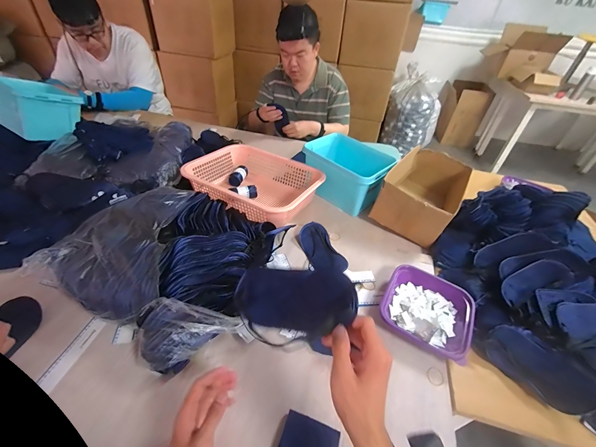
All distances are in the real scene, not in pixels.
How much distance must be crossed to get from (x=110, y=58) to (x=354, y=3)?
179.7 cm

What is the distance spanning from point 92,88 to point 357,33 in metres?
1.95

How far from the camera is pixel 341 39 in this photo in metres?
2.25

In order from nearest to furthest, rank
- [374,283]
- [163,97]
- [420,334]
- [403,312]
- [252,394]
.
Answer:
[252,394] < [420,334] < [403,312] < [374,283] < [163,97]

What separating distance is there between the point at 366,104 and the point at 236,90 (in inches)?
48.82

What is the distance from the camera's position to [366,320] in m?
0.33

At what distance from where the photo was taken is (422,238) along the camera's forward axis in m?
0.80

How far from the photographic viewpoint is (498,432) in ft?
3.65

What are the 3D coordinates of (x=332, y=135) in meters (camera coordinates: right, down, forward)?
(0.126, -0.321, 1.002)

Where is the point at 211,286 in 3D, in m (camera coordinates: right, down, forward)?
(-0.168, 0.122, 0.531)

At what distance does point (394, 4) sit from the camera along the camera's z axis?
6.824 feet

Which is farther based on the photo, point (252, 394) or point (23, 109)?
point (23, 109)

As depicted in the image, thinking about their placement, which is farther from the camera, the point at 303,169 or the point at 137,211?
the point at 303,169

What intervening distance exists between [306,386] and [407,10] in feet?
8.52

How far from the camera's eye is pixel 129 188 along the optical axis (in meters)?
0.81

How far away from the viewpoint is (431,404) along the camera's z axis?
19.95 inches

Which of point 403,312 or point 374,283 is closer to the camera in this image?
point 403,312

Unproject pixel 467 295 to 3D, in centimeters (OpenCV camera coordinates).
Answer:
(39.4, 16.7, 63.9)

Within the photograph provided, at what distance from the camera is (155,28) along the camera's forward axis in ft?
6.62

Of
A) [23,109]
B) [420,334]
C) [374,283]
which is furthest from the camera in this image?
[23,109]

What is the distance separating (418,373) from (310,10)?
1.35 metres

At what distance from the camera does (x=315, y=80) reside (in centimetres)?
140.3

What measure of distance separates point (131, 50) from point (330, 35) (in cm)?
148.8
